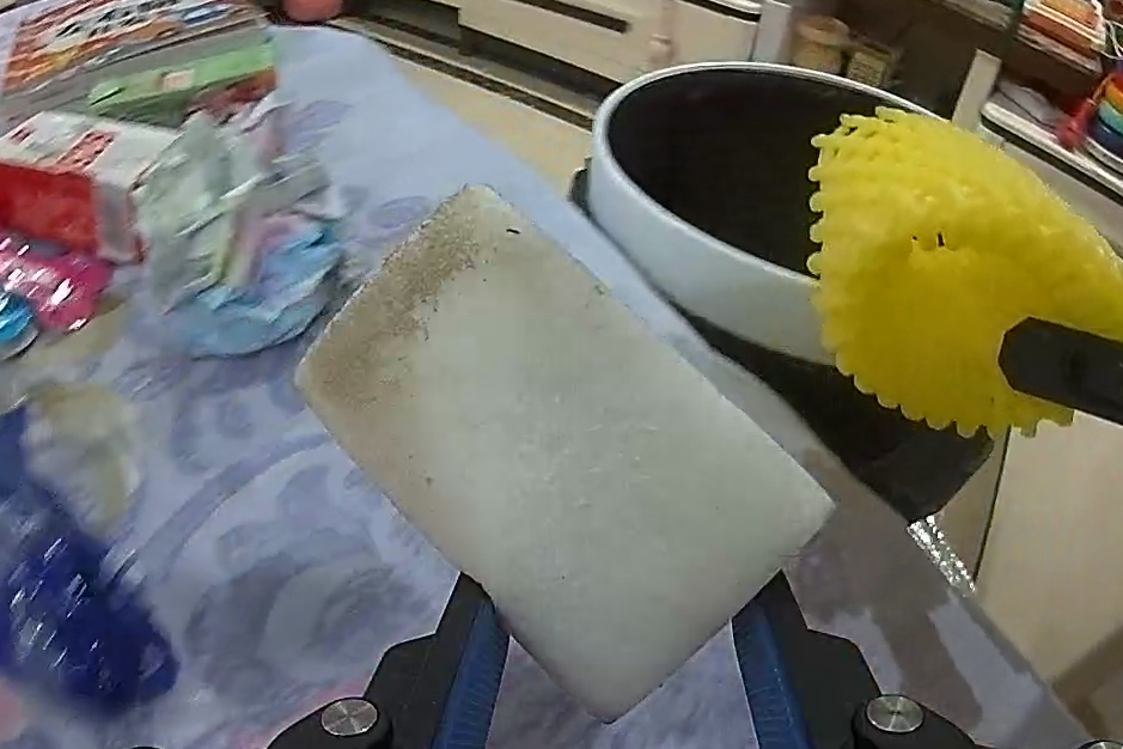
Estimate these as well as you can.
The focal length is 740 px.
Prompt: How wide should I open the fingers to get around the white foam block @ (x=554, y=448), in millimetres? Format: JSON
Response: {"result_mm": 43}

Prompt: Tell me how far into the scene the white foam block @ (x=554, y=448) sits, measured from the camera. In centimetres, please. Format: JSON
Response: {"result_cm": 10.4}

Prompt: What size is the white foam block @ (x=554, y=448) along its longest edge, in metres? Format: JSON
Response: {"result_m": 0.073}

